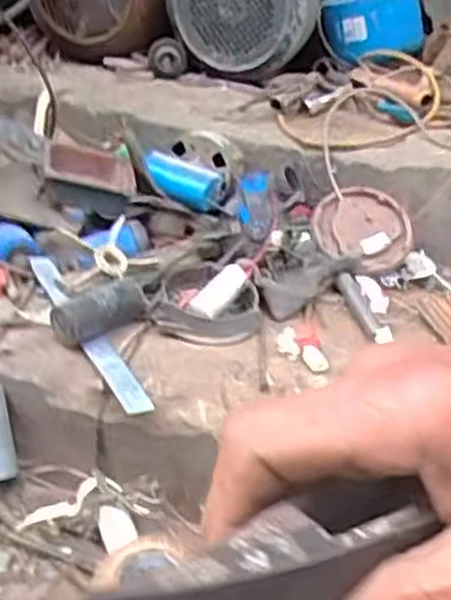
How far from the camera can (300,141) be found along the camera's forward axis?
1335 millimetres

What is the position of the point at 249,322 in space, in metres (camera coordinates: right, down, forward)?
(0.030, 0.029, 0.996)

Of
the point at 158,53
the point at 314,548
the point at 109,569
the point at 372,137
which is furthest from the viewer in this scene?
the point at 158,53

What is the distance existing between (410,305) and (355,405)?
0.939 m

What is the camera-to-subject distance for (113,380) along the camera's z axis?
35.55 inches

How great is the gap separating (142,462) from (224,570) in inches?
29.14

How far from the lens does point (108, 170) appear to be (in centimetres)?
124.4

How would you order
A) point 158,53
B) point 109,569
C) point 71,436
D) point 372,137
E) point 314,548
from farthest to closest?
point 158,53
point 372,137
point 71,436
point 109,569
point 314,548

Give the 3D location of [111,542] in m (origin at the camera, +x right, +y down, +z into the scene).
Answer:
(-0.122, 0.261, 0.849)

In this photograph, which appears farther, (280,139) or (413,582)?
(280,139)

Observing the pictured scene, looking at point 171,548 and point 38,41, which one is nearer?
point 171,548

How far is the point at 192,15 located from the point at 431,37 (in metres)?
0.447

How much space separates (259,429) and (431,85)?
1343mm

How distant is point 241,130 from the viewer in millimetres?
1336

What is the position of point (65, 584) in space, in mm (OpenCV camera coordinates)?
(-166, 297, 822)

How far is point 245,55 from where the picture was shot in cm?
151.9

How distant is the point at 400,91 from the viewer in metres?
1.457

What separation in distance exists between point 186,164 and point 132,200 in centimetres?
11.9

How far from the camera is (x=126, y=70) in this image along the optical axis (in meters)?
1.570

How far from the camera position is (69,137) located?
56.34 inches

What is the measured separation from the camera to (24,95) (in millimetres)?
1498

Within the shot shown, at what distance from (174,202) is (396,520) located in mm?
1060
